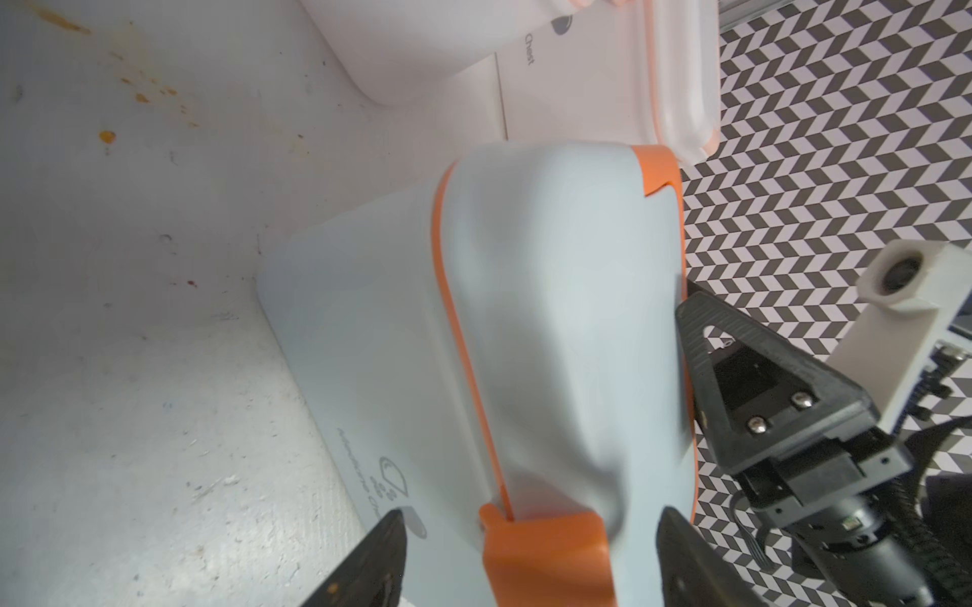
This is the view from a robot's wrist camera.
How far is the flipped-out orange latch at pixel [544, 557] from the end effector fingertips? About 1.4 centimeters.
